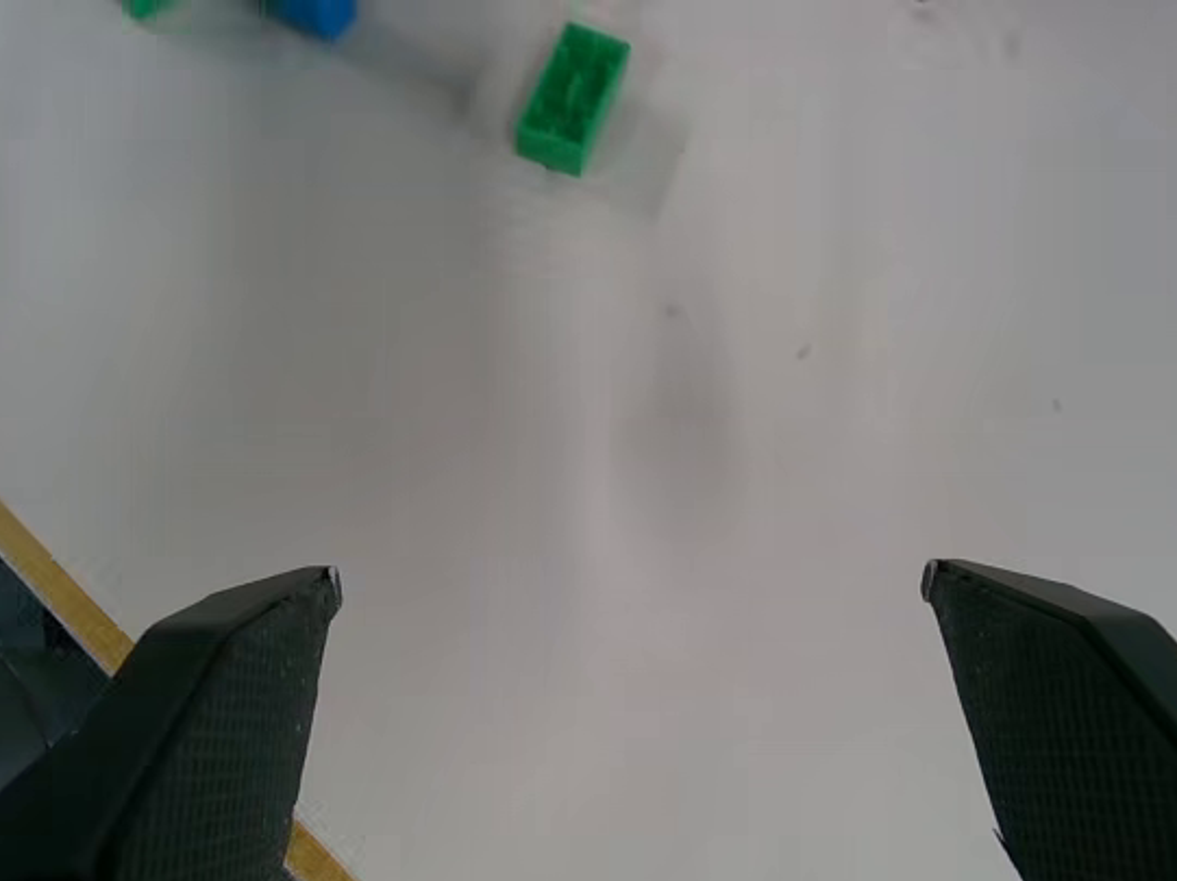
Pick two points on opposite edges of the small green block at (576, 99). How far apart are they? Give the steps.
True size ≈ 1.8 cm
Opposite edges: (536, 82), (606, 113)
Apparent size = √((606 - 536)² + (113 - 82)²) = 77 px
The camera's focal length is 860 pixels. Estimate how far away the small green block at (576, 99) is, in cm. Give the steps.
Distance = focal length · true size / apparent size = 860 · 1.8 / 77 = 20.1 cm
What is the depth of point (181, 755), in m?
0.06
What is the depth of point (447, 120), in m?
0.21
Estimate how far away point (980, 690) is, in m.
0.09
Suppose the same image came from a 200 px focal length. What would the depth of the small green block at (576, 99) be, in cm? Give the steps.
Distance = focal length · true size / apparent size = 200 · 1.8 / 77 = 4.7 cm
